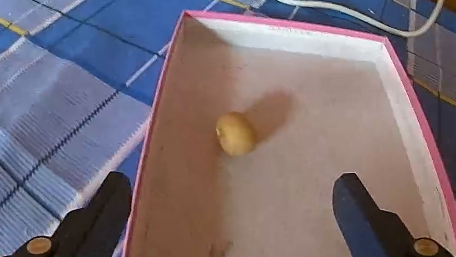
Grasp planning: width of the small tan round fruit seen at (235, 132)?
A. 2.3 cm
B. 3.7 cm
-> A
